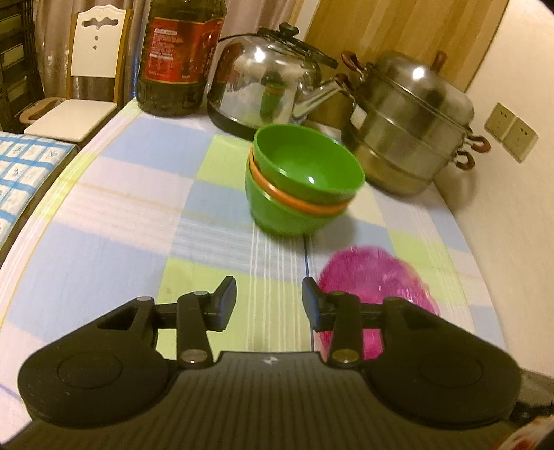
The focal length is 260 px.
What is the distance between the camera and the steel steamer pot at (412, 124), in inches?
16.5 in or so.
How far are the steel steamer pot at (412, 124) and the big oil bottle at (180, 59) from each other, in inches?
It's about 17.9 in.
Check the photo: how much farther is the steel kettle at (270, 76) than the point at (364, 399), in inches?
My estimate is 15.4 in.
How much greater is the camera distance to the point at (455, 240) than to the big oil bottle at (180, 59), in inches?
Around 4.6 in, I think.
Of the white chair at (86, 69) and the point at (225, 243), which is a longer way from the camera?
It's the white chair at (86, 69).
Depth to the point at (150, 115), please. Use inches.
18.5 in.
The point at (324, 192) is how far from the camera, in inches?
Maybe 11.0 in.
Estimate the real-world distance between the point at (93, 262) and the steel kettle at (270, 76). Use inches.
My estimate is 16.6 in.
